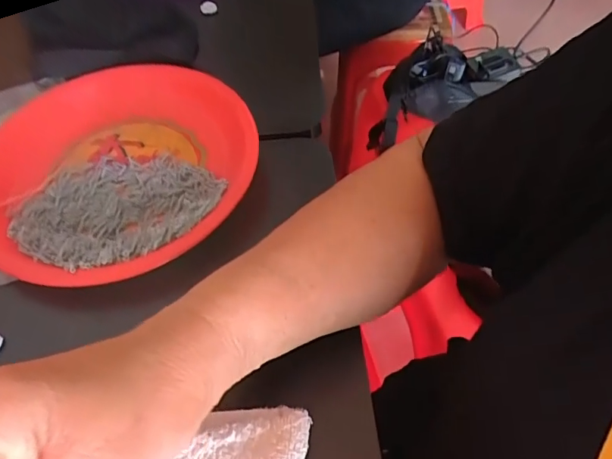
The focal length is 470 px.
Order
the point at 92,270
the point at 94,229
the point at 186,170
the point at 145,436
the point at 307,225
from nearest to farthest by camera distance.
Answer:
1. the point at 145,436
2. the point at 307,225
3. the point at 92,270
4. the point at 94,229
5. the point at 186,170

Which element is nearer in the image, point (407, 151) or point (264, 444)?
point (264, 444)

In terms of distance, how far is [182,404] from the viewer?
0.566ft

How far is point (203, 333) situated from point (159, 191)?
0.206 meters

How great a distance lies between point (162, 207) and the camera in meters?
0.368

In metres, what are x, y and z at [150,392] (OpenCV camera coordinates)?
(-0.054, 0.057, 0.164)

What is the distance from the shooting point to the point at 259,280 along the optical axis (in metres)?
0.223

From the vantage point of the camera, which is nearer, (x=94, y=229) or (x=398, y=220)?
(x=398, y=220)

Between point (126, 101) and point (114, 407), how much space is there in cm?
33.1

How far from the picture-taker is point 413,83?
2.853 feet

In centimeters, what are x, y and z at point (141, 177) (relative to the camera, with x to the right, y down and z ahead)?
(-13.5, -4.2, 38.4)

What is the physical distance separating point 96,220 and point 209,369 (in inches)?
8.70

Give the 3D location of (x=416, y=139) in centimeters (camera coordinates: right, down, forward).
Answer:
(7.8, -6.4, 33.4)

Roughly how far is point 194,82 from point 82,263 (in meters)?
0.190

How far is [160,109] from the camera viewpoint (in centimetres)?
42.1

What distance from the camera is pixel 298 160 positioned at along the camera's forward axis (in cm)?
46.1

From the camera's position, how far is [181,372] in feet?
0.581

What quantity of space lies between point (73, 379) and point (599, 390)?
260mm

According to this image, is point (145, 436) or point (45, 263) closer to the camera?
point (145, 436)

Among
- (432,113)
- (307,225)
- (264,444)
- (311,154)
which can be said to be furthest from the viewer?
(432,113)

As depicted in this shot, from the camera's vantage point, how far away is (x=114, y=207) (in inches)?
14.45

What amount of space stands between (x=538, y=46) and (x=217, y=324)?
976mm

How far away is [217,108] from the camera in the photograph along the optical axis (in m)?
0.407
